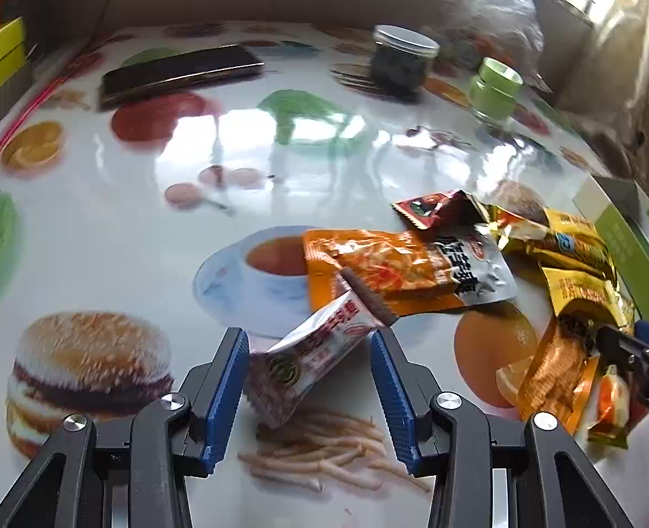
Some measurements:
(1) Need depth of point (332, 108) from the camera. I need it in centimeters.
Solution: 27.2 cm
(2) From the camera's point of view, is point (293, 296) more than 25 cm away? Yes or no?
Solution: no
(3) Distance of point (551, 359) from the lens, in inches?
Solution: 6.1 in
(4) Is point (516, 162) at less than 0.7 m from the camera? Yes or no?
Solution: yes
